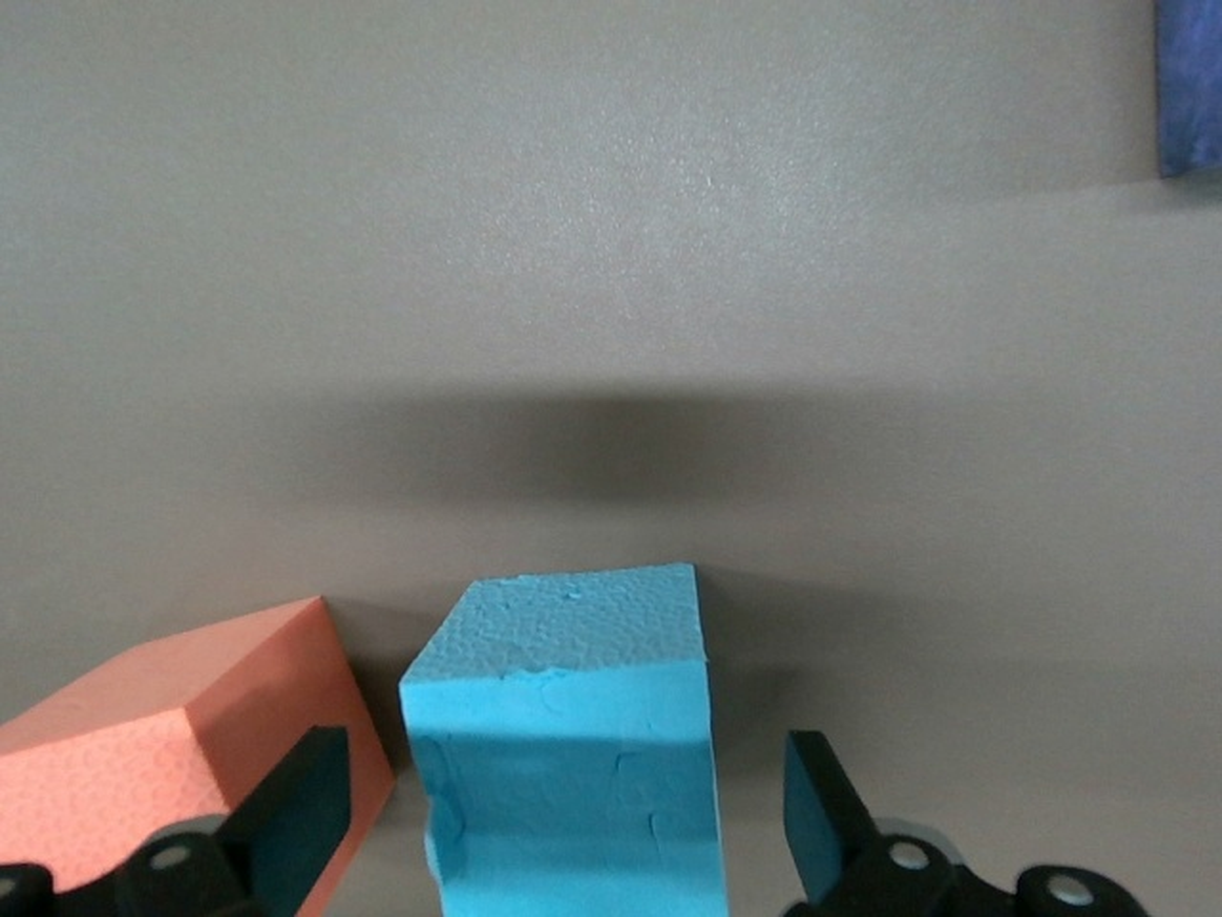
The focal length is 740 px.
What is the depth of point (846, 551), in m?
0.191
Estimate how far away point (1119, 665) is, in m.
0.193
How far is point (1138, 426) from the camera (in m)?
0.181
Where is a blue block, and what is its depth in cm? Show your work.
Location: (558, 692)
Endpoints: (417, 764), (709, 738)
Size in pixels = √((709 - 417)² + (764 - 738)²) = 293 px
Actual size ≈ 5.6 cm
Depth = focal length × actual size / size in pixels = 740 × 5.6 / 293 = 14.1 cm
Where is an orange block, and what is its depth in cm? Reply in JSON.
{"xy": [159, 740], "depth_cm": 14.1}
